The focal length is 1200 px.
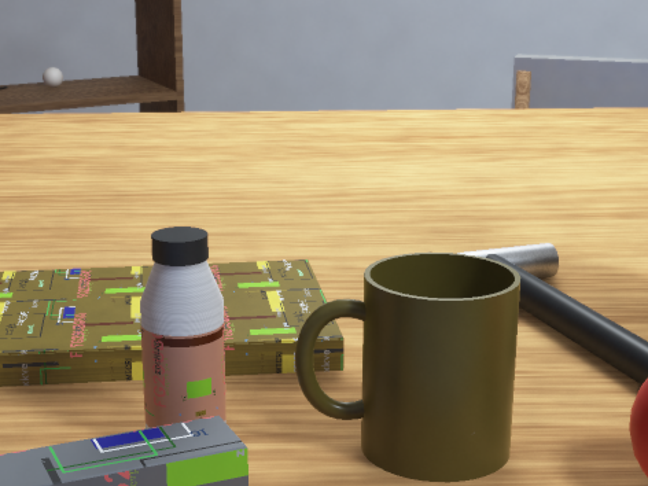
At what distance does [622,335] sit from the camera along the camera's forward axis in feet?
2.50

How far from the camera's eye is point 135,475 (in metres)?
0.56

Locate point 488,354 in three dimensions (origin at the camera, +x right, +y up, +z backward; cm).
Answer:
(8.3, -5.7, -61.1)

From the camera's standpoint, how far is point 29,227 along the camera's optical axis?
3.556 ft

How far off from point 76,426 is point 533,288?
13.56 inches

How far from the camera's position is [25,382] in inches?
29.07

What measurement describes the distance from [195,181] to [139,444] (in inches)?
27.04

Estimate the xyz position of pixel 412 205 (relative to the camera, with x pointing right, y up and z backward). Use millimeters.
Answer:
(85, 36, -1163)

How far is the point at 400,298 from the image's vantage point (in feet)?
1.98

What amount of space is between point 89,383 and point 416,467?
0.23 meters

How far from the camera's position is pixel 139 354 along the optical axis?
745 millimetres

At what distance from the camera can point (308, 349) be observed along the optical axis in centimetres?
63.5

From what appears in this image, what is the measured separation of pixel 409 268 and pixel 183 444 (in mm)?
168

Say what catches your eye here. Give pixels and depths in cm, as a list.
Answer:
- book (105, 327): 77.7 cm
- mug (429, 364): 60.7 cm
- bottle (181, 331): 62.4 cm

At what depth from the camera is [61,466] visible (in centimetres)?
56.2
